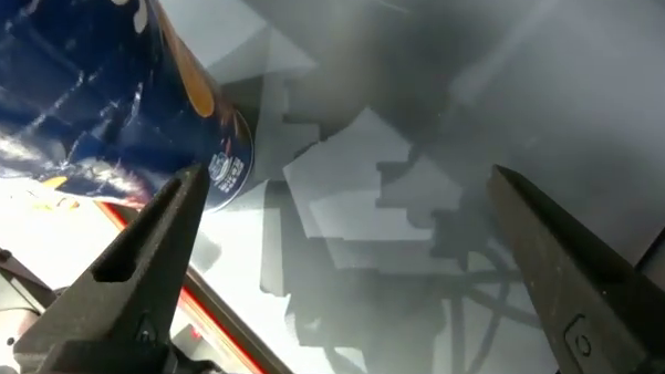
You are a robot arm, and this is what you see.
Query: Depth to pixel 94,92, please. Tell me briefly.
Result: Roughly 7.1 cm.
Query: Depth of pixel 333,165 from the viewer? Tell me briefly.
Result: 18.9 cm from the camera.
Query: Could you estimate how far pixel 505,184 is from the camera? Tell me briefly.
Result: I'd say 10.6 cm.
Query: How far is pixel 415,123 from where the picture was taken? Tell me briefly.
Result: 19.2 cm or so.
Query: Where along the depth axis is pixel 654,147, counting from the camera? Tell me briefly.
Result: Somewhere near 18.6 cm.
